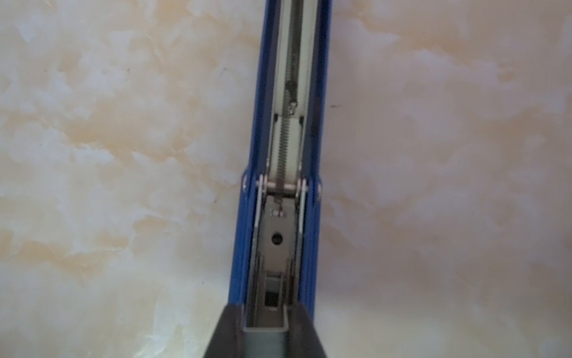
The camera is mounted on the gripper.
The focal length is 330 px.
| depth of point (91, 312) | 13.9 cm |
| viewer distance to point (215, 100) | 13.5 cm |
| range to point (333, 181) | 13.7 cm |
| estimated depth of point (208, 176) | 13.7 cm |
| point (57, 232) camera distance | 13.7 cm |
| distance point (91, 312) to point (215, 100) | 9.8 cm |
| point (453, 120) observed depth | 13.6 cm |
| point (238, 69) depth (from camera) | 13.5 cm |
